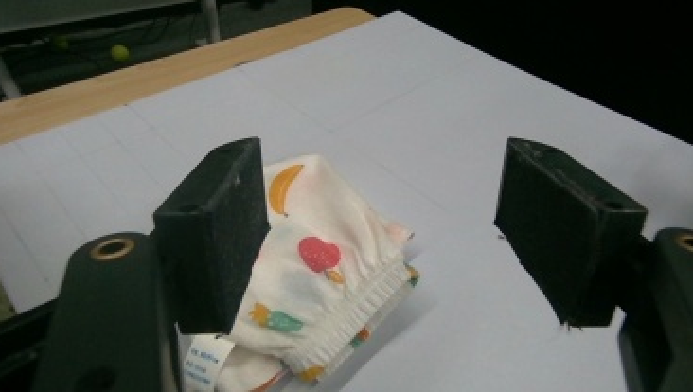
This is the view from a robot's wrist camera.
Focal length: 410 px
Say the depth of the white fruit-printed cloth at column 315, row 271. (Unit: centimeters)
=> Roughly 25.2 cm.
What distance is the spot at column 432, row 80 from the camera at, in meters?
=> Roughly 0.473 m.
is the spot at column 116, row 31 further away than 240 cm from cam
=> Nope.
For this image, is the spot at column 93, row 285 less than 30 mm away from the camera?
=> Nope.
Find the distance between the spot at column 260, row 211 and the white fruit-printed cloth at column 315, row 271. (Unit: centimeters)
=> Roughly 15.0 cm.
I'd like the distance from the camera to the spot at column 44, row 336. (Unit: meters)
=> Roughly 0.066 m.
